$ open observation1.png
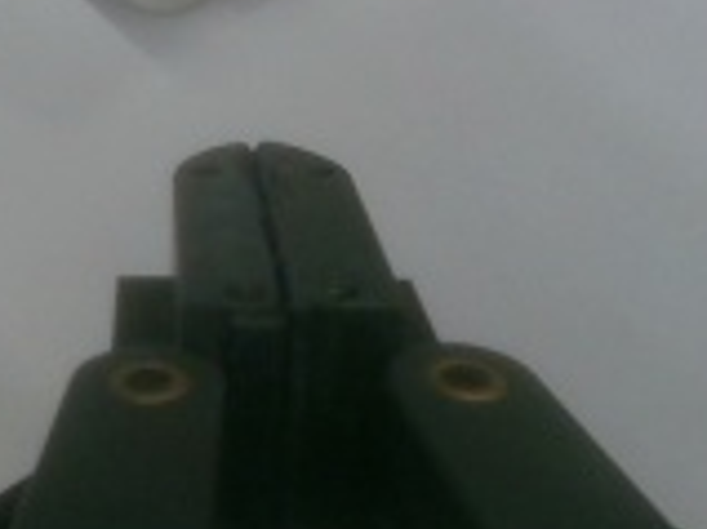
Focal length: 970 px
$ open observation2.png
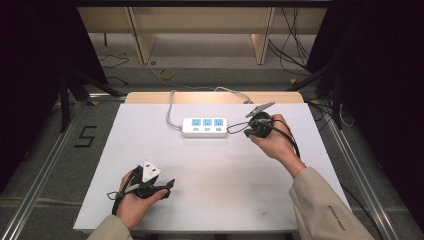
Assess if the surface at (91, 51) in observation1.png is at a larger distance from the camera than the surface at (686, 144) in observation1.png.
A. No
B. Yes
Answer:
A.
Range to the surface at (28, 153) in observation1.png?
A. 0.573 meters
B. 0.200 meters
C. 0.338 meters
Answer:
B.
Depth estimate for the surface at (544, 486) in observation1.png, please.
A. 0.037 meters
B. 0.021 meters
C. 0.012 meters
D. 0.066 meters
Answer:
D.
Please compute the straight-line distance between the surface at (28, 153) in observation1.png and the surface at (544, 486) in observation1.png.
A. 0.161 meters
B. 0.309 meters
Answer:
A.
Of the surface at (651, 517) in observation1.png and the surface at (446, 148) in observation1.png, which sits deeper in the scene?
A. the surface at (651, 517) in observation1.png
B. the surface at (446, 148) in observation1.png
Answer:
B.
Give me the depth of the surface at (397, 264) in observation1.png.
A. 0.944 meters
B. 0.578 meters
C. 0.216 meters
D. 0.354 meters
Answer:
C.
